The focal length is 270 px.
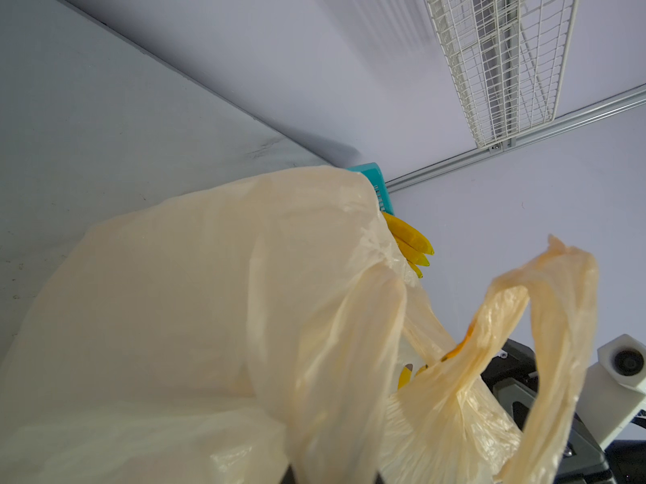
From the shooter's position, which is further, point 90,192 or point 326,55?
point 326,55

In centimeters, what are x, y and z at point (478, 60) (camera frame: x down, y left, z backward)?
(-28.1, -25.7, -43.3)

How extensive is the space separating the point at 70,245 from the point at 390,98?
50.5 cm

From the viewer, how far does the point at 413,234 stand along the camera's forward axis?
600 mm

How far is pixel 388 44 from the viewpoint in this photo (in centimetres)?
39.7

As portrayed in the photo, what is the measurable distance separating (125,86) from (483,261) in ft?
2.674

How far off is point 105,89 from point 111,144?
57 mm

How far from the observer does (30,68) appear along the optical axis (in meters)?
0.252

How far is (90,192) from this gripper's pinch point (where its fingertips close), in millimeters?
299

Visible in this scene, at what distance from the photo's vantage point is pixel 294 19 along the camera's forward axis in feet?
1.137

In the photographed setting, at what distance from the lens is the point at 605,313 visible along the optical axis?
0.584 metres

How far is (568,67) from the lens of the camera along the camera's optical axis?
18.67 inches

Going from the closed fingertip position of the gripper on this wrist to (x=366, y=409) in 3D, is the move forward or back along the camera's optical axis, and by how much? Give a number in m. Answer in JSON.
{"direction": "back", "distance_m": 0.020}

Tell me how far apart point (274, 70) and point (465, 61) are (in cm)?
31.6

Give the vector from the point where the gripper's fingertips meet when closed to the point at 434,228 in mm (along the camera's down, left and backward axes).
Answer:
(-88, -338, -718)

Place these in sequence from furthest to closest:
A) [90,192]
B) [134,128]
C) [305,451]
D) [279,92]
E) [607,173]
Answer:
1. [607,173]
2. [279,92]
3. [134,128]
4. [90,192]
5. [305,451]

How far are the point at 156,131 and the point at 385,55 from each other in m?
0.341

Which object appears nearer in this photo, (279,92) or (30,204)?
(30,204)

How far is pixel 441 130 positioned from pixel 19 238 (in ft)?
2.330

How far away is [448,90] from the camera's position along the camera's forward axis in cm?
50.6

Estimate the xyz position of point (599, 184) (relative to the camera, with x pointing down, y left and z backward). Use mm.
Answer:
(-126, -647, -603)

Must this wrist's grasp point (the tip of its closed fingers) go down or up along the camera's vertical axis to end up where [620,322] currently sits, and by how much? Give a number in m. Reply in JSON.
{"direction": "down", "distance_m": 0.116}

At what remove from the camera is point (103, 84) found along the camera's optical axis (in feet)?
0.973

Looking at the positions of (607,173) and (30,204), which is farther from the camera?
(607,173)

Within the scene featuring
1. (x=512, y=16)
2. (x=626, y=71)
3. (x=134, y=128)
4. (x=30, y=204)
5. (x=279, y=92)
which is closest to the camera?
(x=30, y=204)

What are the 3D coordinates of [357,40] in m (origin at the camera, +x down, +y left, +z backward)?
(-0.272, -0.051, -0.386)

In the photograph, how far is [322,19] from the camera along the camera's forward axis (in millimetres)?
351
